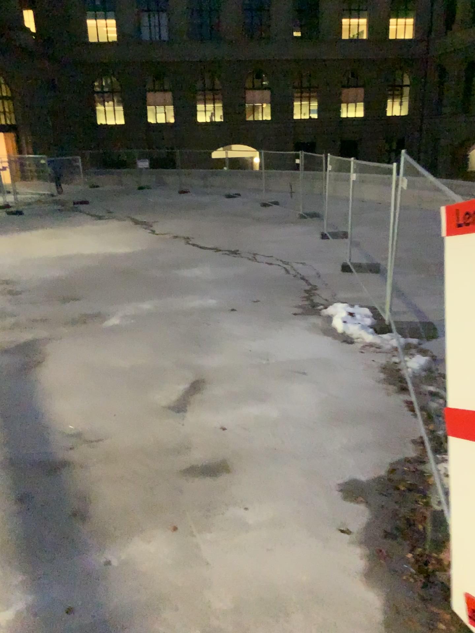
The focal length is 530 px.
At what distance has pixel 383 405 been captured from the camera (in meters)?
4.77

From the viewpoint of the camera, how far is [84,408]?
4.88 meters

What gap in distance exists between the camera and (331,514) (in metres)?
3.49

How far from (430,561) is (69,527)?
7.37 feet

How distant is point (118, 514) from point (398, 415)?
8.19 ft

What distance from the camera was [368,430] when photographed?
4402mm

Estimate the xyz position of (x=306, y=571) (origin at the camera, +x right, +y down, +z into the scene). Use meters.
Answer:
(0.41, 1.52, 3.05)

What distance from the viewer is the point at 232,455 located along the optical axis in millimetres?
4137

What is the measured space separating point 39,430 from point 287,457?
2125 millimetres

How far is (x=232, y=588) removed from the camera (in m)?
2.96

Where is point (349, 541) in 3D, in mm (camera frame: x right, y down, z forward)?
(695, 1435, 3258)

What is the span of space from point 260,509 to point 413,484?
3.68ft

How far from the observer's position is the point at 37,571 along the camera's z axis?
310cm

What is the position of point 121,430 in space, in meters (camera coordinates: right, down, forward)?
(-0.98, 1.03, 4.49)

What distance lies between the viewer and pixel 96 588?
2975 mm

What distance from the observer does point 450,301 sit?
2637 millimetres
